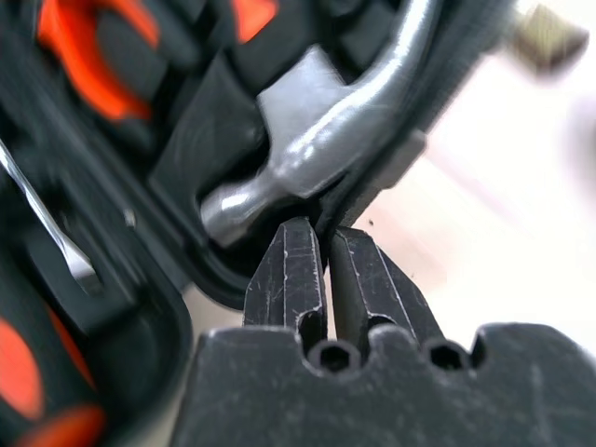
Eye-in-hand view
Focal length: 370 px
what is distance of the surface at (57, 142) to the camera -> Approx. 5.9 inches
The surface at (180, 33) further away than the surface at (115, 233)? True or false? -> False
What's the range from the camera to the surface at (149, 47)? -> Approx. 4.9 inches
